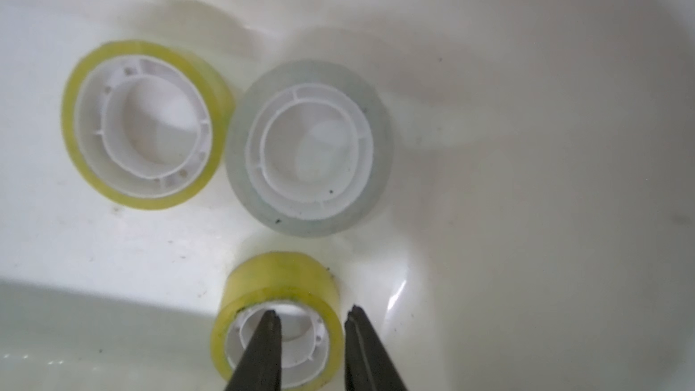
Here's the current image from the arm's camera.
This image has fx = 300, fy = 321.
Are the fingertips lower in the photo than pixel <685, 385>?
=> no
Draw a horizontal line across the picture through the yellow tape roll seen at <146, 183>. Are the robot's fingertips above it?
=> no
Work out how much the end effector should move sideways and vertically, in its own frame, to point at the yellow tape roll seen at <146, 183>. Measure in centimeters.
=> left by 4.7 cm, then up by 4.3 cm
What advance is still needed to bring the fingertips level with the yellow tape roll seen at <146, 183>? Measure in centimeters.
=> 0.9 cm
